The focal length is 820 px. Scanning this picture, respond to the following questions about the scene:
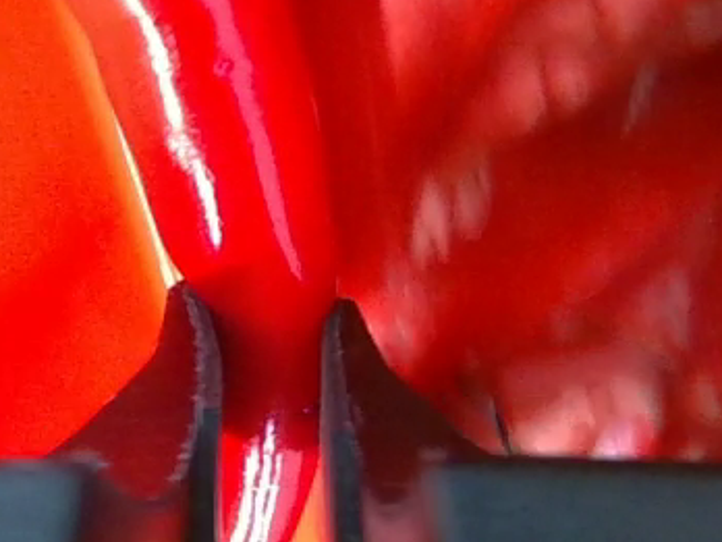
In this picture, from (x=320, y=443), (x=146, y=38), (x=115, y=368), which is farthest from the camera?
(x=115, y=368)

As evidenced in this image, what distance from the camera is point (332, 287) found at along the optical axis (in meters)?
0.127

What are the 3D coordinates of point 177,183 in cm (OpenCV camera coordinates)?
(-2.5, -1.2, 11.0)

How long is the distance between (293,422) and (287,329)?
0.017 meters

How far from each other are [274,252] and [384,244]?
2.4 cm

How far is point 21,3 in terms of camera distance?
11.7cm

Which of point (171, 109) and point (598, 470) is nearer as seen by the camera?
point (598, 470)

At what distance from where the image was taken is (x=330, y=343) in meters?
0.117

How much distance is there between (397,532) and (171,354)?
2.77 inches

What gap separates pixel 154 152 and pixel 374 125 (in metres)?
0.035

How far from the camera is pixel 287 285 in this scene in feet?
0.393

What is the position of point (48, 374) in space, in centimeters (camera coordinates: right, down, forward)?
(-5.1, 1.7, 13.1)

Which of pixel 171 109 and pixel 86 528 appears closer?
pixel 86 528

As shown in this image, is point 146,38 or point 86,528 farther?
point 146,38

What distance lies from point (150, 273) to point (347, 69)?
0.055 metres

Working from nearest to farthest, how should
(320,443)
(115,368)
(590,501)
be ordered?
(590,501) → (320,443) → (115,368)

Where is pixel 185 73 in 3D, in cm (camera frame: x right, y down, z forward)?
(-2.2, -2.5, 10.1)

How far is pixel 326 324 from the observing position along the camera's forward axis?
12.6cm

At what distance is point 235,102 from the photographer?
0.104 metres

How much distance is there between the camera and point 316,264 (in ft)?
0.397

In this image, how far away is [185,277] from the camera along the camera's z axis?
120mm

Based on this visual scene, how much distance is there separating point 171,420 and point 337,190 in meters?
0.051

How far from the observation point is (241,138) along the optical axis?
0.107 metres
